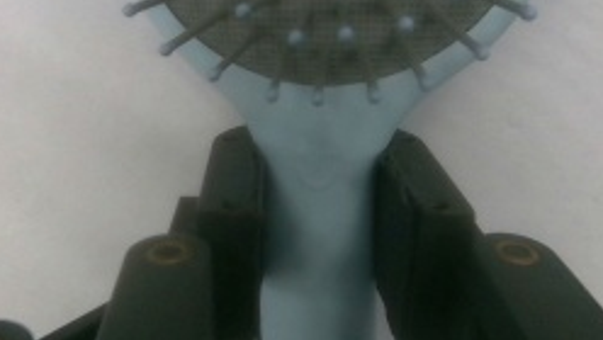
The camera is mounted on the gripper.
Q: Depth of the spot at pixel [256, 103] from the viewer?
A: around 8.8 cm
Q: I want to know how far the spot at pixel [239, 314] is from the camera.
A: around 8.0 cm
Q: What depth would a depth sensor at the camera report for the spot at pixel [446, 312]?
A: around 8.1 cm
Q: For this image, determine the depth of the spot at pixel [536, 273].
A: around 7.0 cm
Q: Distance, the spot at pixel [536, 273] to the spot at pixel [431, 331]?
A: around 2.0 cm
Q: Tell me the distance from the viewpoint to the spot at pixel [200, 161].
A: around 12.0 cm
